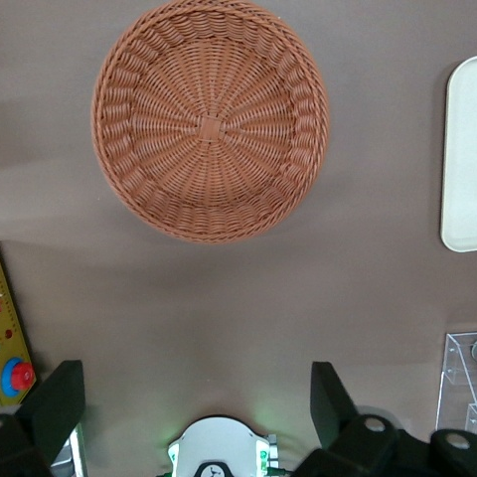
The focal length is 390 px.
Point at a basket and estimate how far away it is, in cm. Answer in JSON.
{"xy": [210, 104], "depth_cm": 50.2}
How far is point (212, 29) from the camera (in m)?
0.460
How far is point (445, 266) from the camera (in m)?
0.588
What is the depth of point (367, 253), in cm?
58.4
